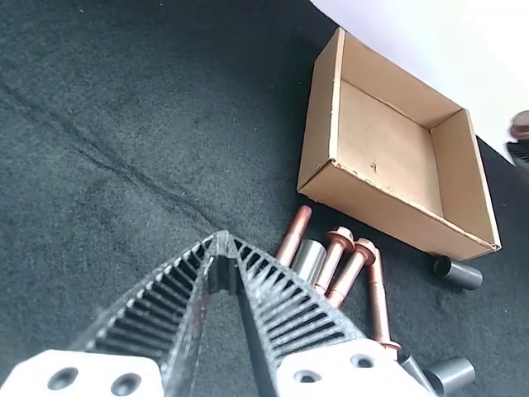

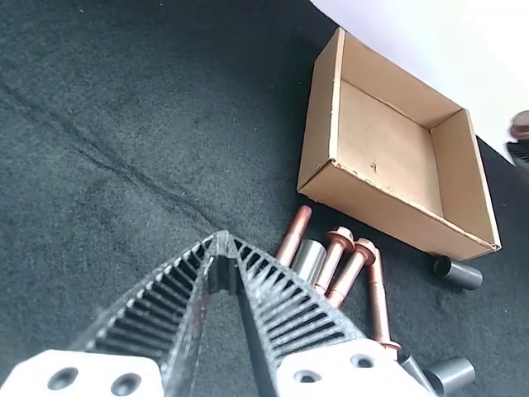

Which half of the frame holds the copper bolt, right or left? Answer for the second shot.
right

